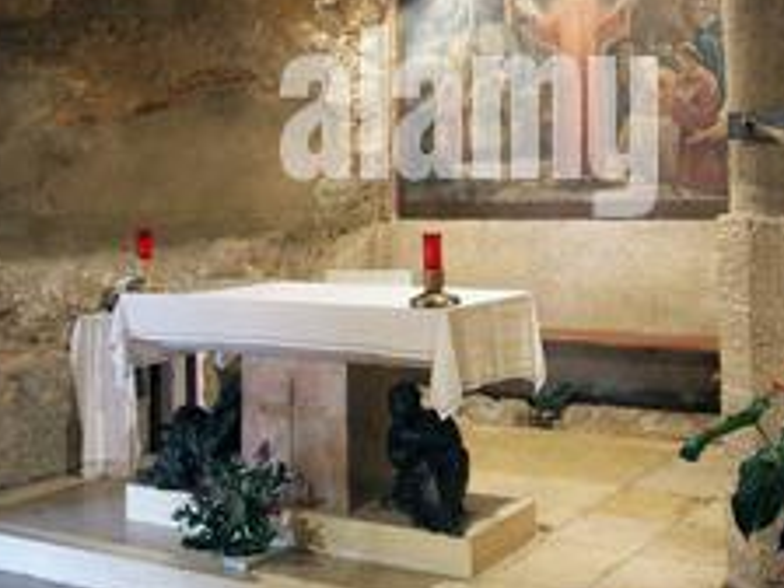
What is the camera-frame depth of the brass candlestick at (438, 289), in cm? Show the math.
Opposite edges: (409, 301), (460, 301)
Physical size across the view ≈ 24.2 cm
Size in pixels = 460 − 409 = 51 px
Focal length ≈ 1100 px
Depth = focal length × physical size / size in pixels = 1100 × 24.2 / 51 = 522.0 cm
